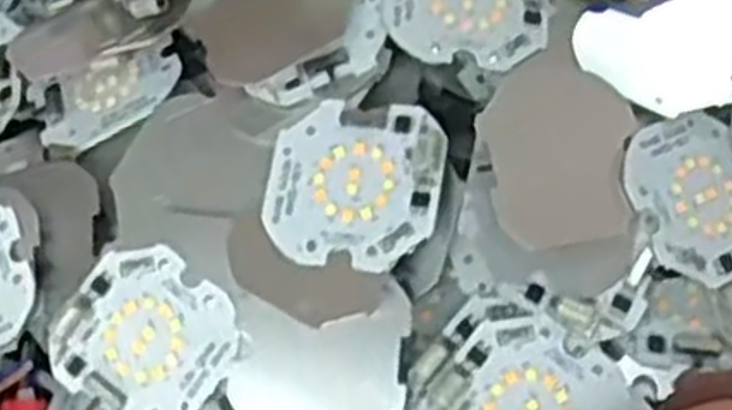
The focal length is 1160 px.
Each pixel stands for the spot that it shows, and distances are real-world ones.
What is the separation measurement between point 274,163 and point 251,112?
0.059 feet

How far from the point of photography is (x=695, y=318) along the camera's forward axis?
0.318m

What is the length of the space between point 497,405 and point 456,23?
0.106 m

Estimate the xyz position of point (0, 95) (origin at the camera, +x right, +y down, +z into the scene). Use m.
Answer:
(-0.119, -0.036, 0.383)

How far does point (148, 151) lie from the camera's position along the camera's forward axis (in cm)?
34.3

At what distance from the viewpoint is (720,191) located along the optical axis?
1.048ft

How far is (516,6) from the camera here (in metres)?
0.329

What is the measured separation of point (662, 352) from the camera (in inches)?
12.27

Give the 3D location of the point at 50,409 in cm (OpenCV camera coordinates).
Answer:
(-9.1, 5.9, 34.5)

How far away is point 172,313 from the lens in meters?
0.321

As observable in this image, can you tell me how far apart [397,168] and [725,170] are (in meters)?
0.093

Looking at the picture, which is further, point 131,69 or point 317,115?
point 131,69

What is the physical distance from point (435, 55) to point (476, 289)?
0.065 metres

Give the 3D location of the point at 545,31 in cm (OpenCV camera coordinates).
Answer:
(5.1, -4.9, 32.6)

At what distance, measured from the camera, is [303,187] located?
31.8 centimetres

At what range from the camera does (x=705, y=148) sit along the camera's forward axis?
32.3 cm

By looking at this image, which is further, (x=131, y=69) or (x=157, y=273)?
(x=131, y=69)

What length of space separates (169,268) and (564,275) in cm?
10.8

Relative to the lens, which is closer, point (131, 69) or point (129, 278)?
point (129, 278)

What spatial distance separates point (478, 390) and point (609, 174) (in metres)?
0.068

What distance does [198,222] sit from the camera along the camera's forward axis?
0.323 meters
